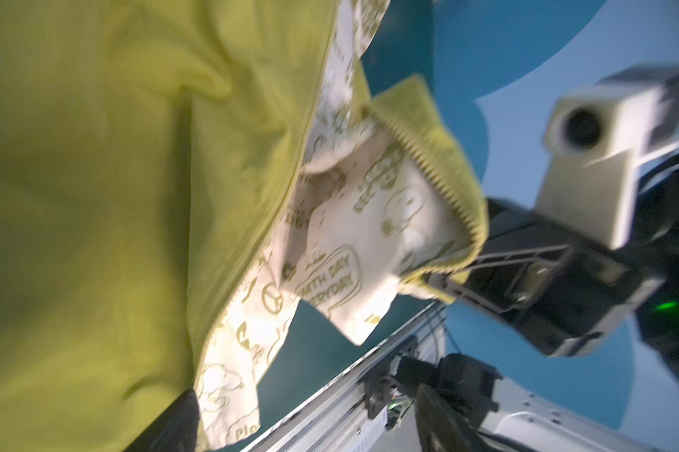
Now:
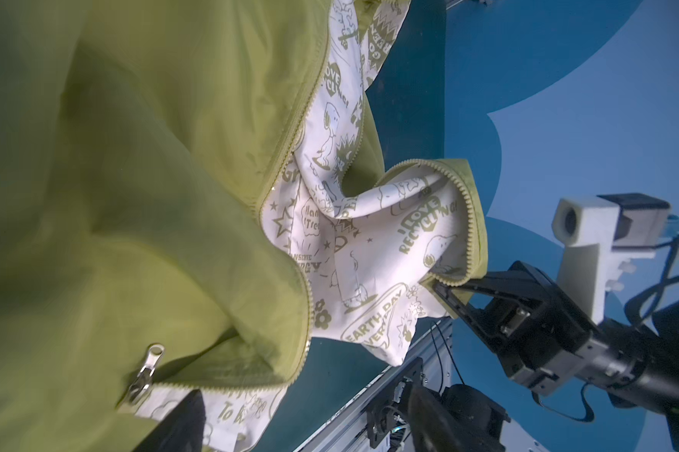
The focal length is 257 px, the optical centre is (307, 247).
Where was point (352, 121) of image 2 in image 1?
[346, 81]
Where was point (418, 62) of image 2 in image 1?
[409, 45]
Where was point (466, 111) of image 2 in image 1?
[455, 97]
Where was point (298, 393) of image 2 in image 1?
[294, 352]
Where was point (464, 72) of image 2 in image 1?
[452, 59]
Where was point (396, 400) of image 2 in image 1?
[393, 372]
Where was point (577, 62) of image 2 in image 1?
[558, 46]
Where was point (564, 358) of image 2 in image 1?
moved
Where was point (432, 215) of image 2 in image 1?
moved
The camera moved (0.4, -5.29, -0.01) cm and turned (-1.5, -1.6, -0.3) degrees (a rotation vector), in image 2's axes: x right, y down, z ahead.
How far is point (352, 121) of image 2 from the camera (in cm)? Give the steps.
Match in image 1: (346, 81)
Lens distortion: small, but non-square pixels can throw off triangulation
Depth ≈ 27.0 cm
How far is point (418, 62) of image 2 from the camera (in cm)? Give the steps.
Match in image 1: (409, 45)
Lens distortion: small, but non-square pixels can throw off triangulation
Depth ≈ 47.9 cm
